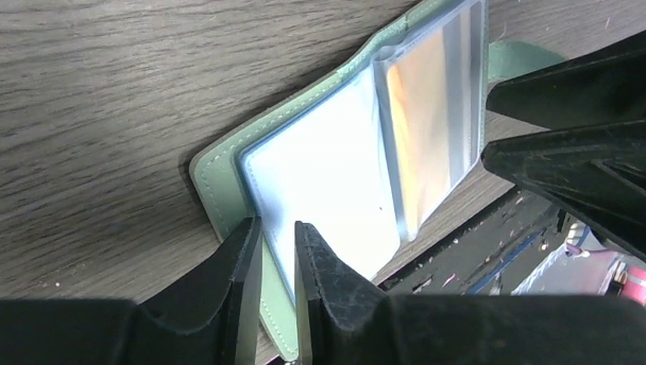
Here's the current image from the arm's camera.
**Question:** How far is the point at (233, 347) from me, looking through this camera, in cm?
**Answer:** 7.8 cm

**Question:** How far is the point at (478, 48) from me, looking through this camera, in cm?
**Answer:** 21.1 cm

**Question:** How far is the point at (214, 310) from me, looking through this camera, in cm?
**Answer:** 7.3 cm

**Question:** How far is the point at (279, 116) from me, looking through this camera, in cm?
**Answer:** 14.4 cm

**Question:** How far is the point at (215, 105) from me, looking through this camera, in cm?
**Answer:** 12.8 cm

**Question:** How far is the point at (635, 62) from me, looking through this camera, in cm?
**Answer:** 18.0 cm

